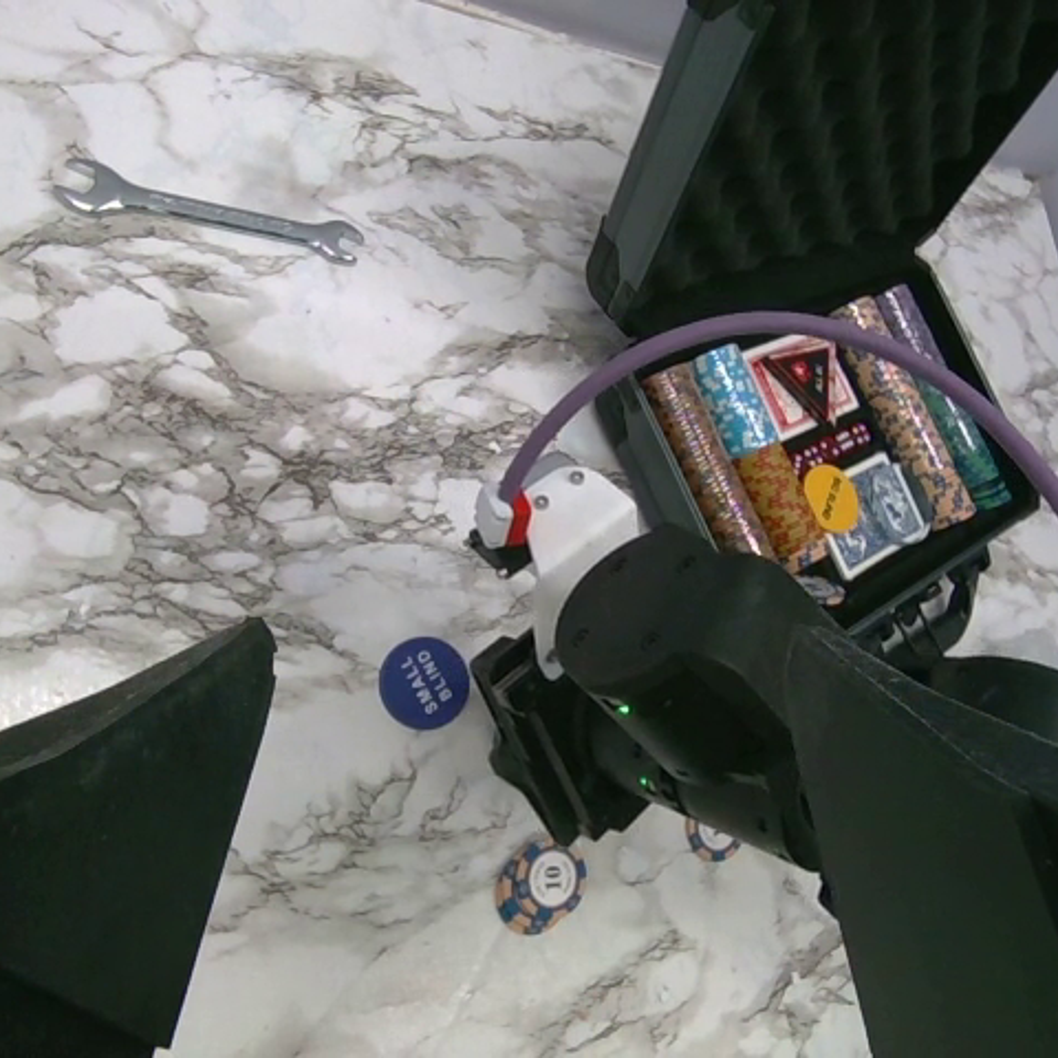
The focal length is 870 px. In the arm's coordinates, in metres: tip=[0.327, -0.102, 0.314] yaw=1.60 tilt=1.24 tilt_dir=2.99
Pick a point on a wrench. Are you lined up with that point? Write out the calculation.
Wrench: pixel (109, 197)
Where the gripper would land if lowered vertically: (249, 762)
Gap right in the image: about -0.100 m
Gap up in the image: about 0.273 m
Image right, in the arm's axes = (cos(yaw), sin(yaw)) = (cos(1.60), sin(1.60)) = (-0.029, 1.000)
Image up, in the arm's axes = (-sin(yaw), cos(yaw)) = (-1.000, -0.029)
Move = gap right * image right + gap up * image up = -0.100 * (-0.029, 1.000) + 0.273 * (-1.000, -0.029) = (-0.270, -0.108) m
New position = tip + move = (0.327, -0.102) + (-0.270, -0.108) = (0.057, -0.210) m
Length of the move = sqrt((-0.270)^2 + (-0.108)^2) = 0.291 m
Lined up (within 0.02 m)? 0.291 >= 0.02, so no
